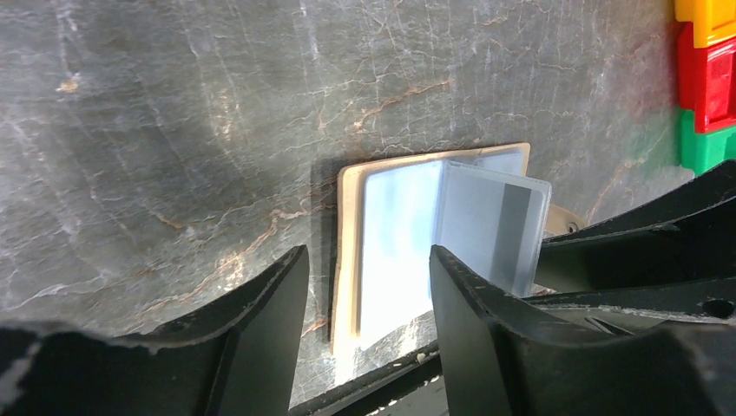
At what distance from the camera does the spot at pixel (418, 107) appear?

The spot at pixel (418, 107) sits about 0.190 m away.

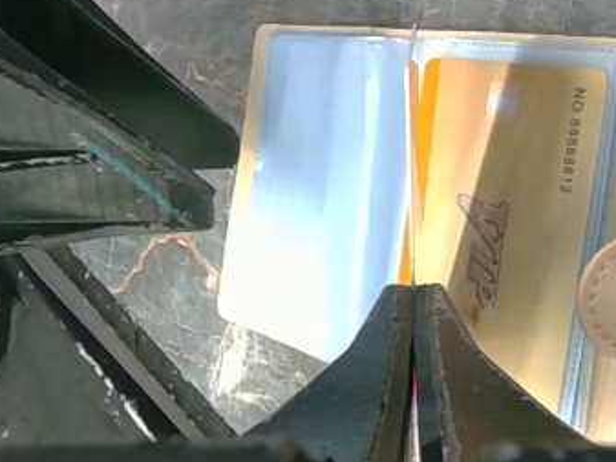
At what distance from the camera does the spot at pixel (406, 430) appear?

The spot at pixel (406, 430) sits about 0.085 m away.

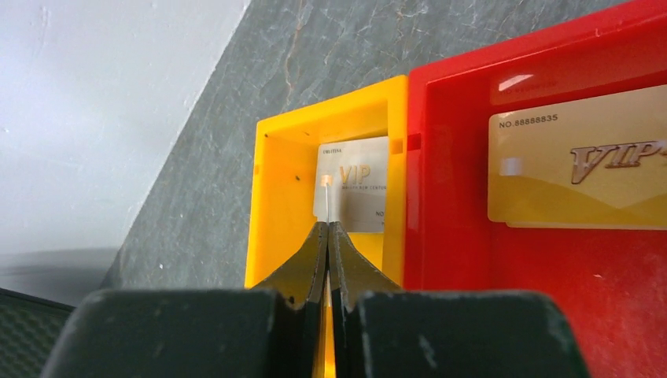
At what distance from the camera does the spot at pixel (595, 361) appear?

The spot at pixel (595, 361) sits about 0.154 m away.

